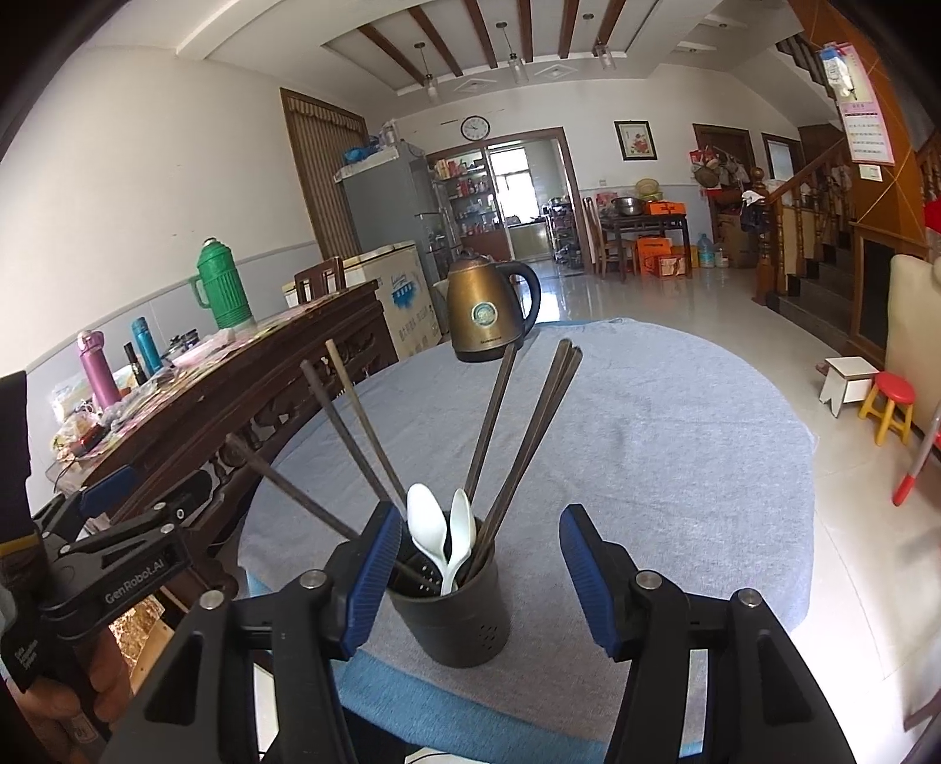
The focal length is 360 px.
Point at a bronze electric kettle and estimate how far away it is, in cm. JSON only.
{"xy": [485, 314], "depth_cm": 70.2}
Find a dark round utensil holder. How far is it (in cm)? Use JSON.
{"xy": [462, 630], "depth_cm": 19.8}
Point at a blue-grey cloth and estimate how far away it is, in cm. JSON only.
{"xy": [684, 455], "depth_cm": 36.6}
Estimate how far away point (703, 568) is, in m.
0.242
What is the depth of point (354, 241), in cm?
278.6
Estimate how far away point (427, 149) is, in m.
3.733
